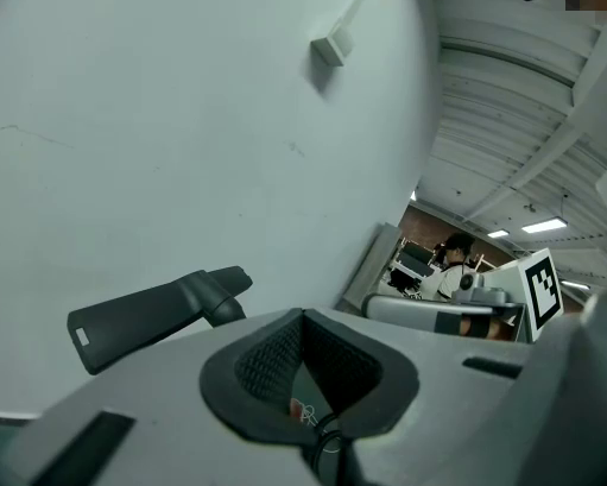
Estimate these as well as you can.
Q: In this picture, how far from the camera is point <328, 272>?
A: 926 mm
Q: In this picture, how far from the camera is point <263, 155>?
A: 339 mm
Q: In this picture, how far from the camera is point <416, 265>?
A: 3126 mm
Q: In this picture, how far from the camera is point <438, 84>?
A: 974 mm
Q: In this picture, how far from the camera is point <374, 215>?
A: 1053 mm
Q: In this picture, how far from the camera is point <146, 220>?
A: 240 mm
